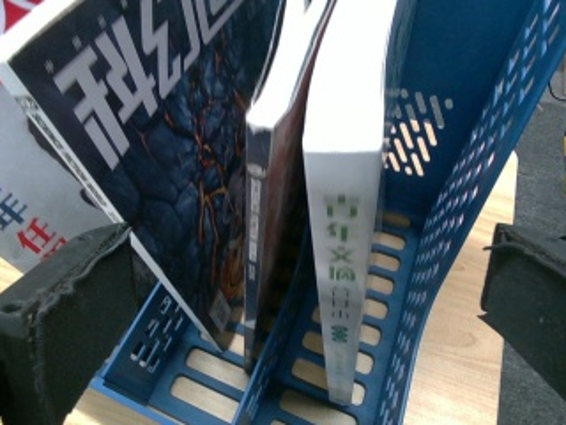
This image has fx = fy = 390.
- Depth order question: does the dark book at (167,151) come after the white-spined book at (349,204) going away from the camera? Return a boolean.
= true
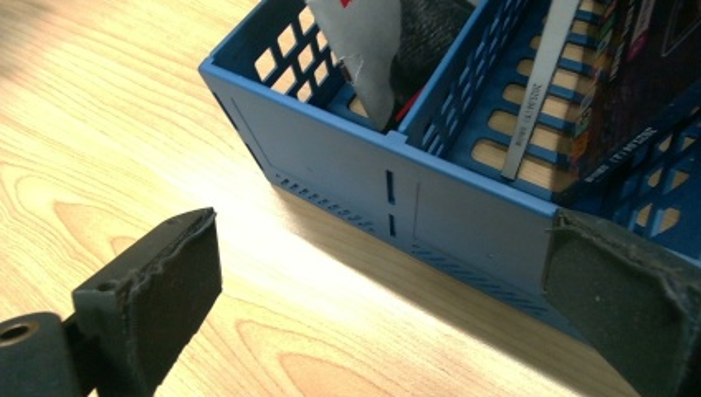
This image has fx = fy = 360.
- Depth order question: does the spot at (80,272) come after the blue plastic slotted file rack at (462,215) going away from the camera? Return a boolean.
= true
